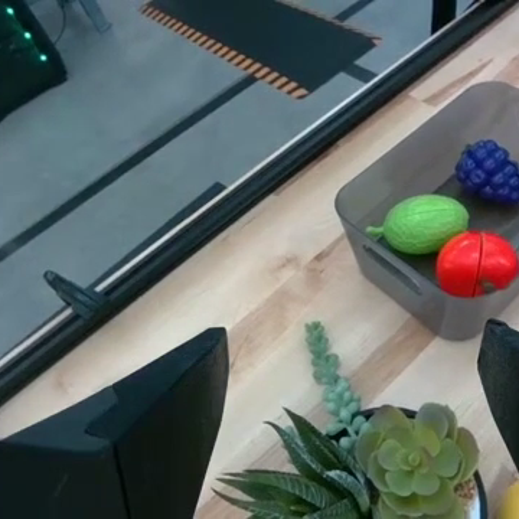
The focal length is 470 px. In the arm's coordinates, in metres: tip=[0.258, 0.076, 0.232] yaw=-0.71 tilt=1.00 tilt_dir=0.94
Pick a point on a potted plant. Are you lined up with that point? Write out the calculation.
Potted plant: pixel (384, 467)
Spot straight below the gripper: (368, 489)
Gap right in the picture ~ 0.009 m
Gap up in the picture ~ 0.012 m
Picture right, in the arm's axes = (cos(yaw), sin(yaw)) = (cos(-0.71), sin(-0.71)) = (0.758, -0.652)
Picture up, in the arm's axes = (-sin(yaw), cos(yaw)) = (0.652, 0.758)
Move = gap right * picture right + gap up * picture up = 0.009 * (0.758, -0.652) + 0.012 * (0.652, 0.758) = (0.015, 0.003) m
Target = tip + move = (0.258, 0.076) + (0.015, 0.003) = (0.273, 0.079) m
Length of the move = sqrt(0.015**2 + 0.003**2) = 0.015 m
Lined up (within 0.02 m)? 0.015 < 0.02, so yes
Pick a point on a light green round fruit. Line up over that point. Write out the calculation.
Light green round fruit: pixel (428, 216)
Spot straight below the gripper: (368, 489)
Gap right in the picture ~ 0.064 m
Gap up in the picture ~ 0.204 m
Picture right, in the arm's axes = (cos(yaw), sin(yaw)) = (cos(-0.71), sin(-0.71)) = (0.758, -0.652)
Picture up, in the arm's axes = (-sin(yaw), cos(yaw)) = (0.652, 0.758)
Move = gap right * picture right + gap up * picture up = 0.064 * (0.758, -0.652) + 0.204 * (0.652, 0.758) = (0.182, 0.113) m
Target = tip + move = (0.258, 0.076) + (0.182, 0.113) = (0.440, 0.189) m
Length of the move = sqrt(0.182**2 + 0.113**2) = 0.214 m
Lined up already (within 0.02 m)? 0.214 >= 0.02, so no
